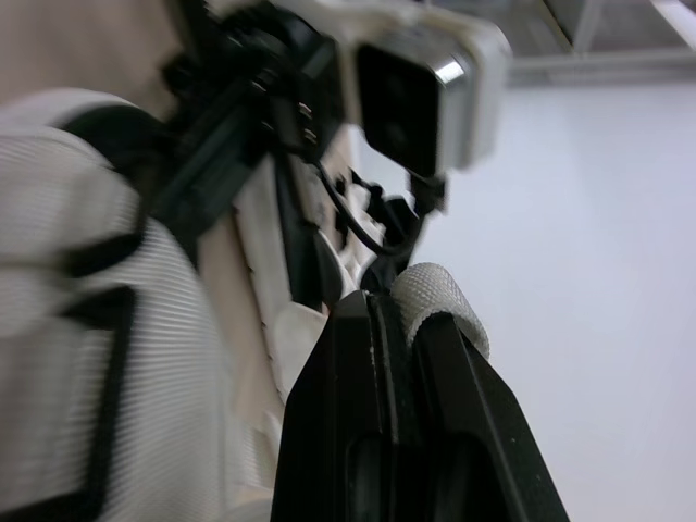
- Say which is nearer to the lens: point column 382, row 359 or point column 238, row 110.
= point column 382, row 359
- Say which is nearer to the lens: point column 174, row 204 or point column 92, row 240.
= point column 92, row 240
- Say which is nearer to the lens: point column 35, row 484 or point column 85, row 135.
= point column 35, row 484
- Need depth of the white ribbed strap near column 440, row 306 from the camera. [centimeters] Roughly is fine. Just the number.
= 8
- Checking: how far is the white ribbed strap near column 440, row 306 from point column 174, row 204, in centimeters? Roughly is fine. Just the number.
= 7
